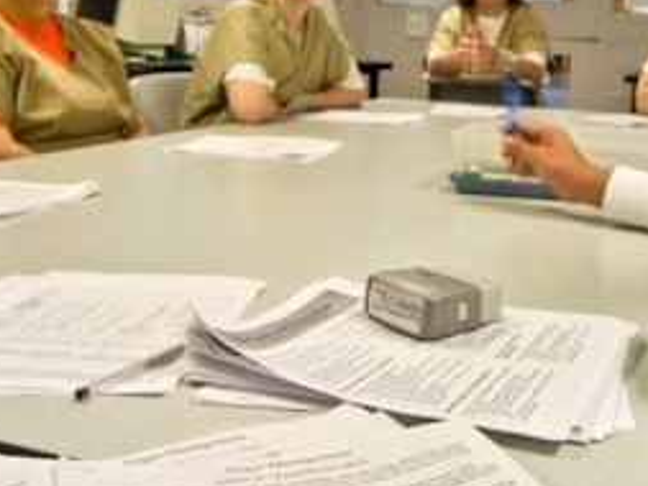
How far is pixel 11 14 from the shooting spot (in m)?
2.07

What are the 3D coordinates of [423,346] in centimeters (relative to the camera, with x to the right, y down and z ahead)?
(9, 9, 81)

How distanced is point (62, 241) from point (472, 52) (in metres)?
2.86

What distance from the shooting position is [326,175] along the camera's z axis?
65.2 inches

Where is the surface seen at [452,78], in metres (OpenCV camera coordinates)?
(0.52, -0.67, 3.68)

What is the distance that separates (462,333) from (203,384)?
9.6 inches

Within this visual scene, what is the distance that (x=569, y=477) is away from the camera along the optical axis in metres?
0.61

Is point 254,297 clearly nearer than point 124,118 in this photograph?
Yes

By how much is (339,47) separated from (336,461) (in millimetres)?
2478

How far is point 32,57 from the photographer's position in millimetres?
2021

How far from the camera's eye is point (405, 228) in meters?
1.26

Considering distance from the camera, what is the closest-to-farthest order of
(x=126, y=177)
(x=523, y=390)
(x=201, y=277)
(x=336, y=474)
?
1. (x=336, y=474)
2. (x=523, y=390)
3. (x=201, y=277)
4. (x=126, y=177)

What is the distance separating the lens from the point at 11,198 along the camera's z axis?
139cm

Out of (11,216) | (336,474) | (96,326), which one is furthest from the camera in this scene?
(11,216)

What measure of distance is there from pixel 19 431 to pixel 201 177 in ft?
3.21

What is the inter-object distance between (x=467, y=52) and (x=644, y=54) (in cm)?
236

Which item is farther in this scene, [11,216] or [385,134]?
[385,134]

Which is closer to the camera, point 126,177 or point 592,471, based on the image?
point 592,471

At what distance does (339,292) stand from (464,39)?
3134 mm

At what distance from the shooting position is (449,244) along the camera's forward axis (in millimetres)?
1173

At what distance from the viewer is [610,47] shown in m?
5.72

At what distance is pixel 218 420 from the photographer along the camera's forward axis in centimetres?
69

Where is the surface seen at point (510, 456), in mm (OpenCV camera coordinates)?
(125, 141, 625)
